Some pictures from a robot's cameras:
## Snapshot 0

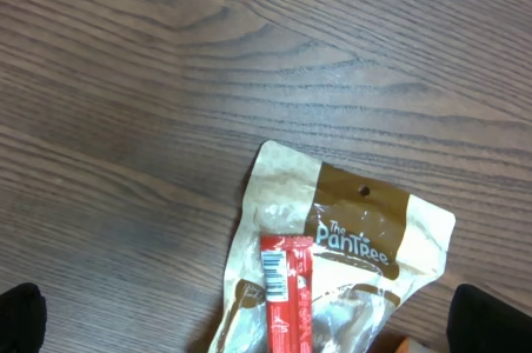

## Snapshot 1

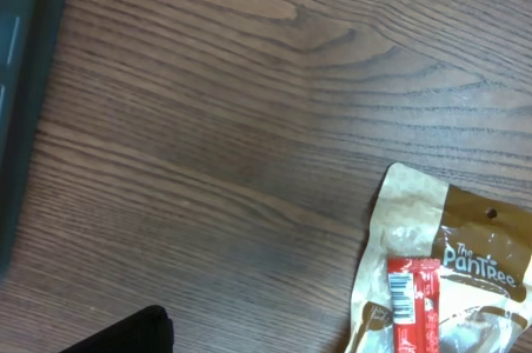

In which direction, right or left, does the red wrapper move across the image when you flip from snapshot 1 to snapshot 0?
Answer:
left
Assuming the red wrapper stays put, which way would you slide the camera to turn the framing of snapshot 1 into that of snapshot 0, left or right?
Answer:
right
